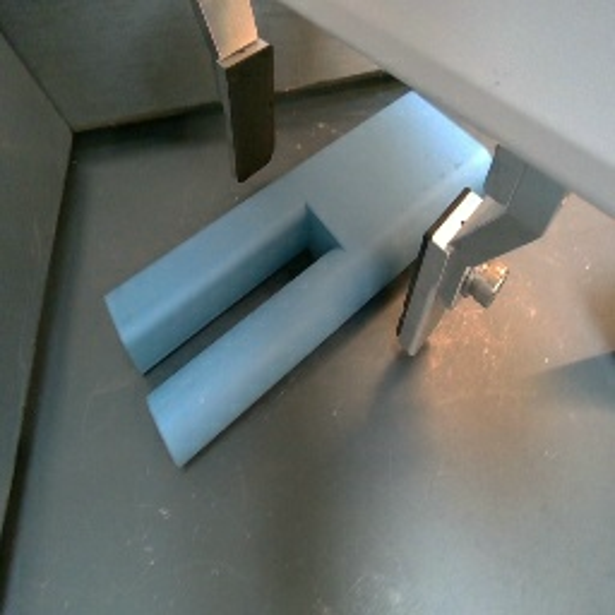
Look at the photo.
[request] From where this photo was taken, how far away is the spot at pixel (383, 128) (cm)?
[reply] 16.4
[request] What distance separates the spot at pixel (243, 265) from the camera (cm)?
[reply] 13.7
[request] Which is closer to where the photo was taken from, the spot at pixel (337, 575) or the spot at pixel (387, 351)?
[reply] spot at pixel (337, 575)
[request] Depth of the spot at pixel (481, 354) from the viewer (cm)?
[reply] 13.8
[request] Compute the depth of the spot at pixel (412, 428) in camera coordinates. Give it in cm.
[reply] 12.6
